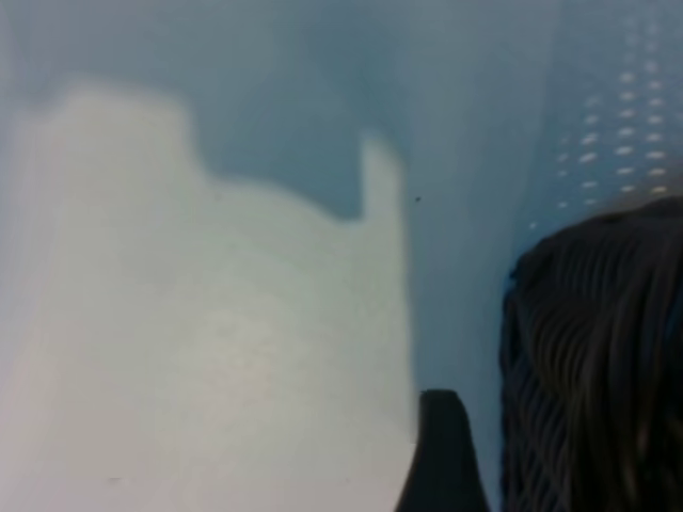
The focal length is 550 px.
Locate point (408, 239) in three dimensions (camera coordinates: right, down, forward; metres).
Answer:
(0.016, -0.001, 0.153)

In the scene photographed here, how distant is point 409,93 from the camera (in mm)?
141

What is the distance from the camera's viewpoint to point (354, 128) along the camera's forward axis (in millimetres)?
142

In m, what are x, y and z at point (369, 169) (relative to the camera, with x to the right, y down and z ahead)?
(0.006, -0.020, 0.145)

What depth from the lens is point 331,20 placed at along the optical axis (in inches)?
5.25

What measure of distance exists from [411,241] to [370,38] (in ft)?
0.176

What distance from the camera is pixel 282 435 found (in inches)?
6.44

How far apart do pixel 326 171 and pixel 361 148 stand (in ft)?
0.035

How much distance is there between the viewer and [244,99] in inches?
5.32

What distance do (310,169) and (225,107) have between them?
0.084 feet

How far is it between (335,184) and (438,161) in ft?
0.092

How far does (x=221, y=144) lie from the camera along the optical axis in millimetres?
137

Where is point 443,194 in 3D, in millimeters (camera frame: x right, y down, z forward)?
(26, -13, 151)

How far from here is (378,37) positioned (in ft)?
0.447

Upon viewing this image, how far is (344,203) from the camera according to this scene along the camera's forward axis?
0.481 feet

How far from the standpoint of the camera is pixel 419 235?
15.3 cm
